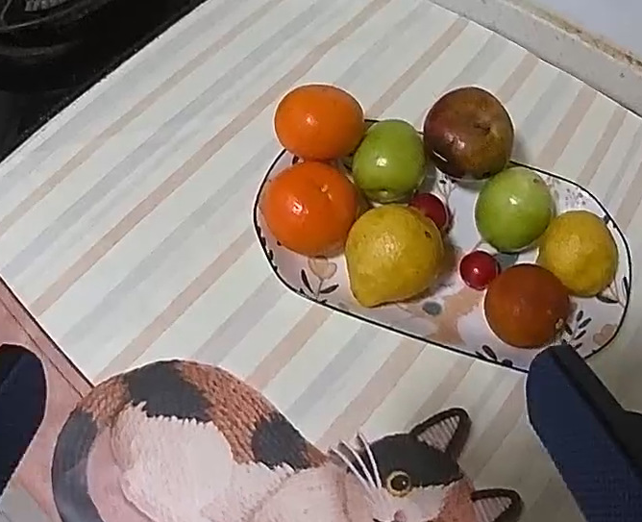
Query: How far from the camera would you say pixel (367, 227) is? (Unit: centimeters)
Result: The distance from the camera to pixel (367, 227) is 36.2 centimeters.
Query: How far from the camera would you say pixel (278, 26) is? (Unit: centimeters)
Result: The distance from the camera to pixel (278, 26) is 52.9 centimeters.
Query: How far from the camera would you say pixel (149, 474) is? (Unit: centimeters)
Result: The distance from the camera to pixel (149, 474) is 35.3 centimeters.
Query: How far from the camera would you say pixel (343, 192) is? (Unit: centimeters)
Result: The distance from the camera to pixel (343, 192) is 38.3 centimeters.
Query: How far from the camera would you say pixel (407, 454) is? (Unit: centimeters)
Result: The distance from the camera to pixel (407, 454) is 35.9 centimeters.
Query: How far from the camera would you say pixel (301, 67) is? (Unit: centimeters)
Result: The distance from the camera to pixel (301, 67) is 50.3 centimeters.
